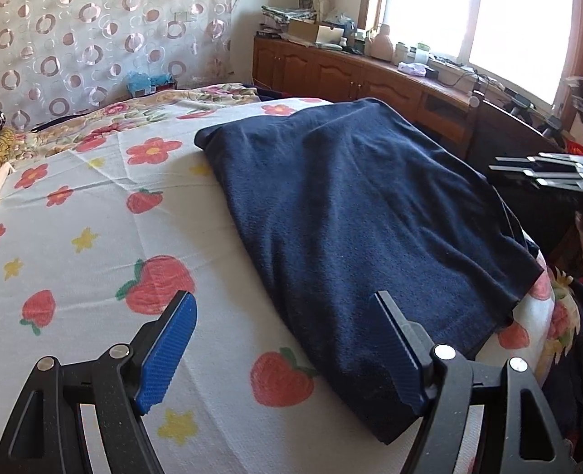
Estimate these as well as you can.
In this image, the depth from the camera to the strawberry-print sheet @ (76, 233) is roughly 0.178 m.
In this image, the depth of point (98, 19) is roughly 0.991 m.
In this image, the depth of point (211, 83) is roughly 1.757 m.
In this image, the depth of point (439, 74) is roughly 1.145 m.
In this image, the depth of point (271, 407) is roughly 0.121 m.
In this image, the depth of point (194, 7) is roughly 1.297 m.
